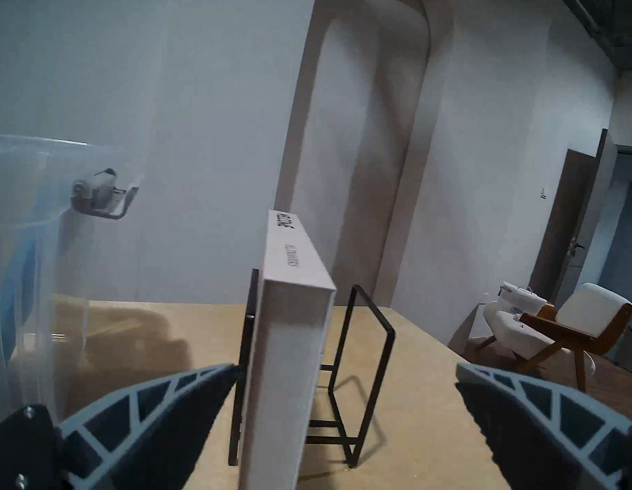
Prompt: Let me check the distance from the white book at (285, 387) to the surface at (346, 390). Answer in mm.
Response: Approximately 276 mm.

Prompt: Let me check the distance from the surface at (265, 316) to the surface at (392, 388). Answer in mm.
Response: Approximately 341 mm.

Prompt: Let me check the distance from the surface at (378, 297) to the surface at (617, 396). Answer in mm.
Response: Approximately 2030 mm.

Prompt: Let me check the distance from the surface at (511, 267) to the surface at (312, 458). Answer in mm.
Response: Approximately 2977 mm.

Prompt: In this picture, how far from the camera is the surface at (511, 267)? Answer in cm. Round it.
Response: Approximately 271 cm.

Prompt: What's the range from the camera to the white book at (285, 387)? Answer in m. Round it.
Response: Approximately 0.15 m.

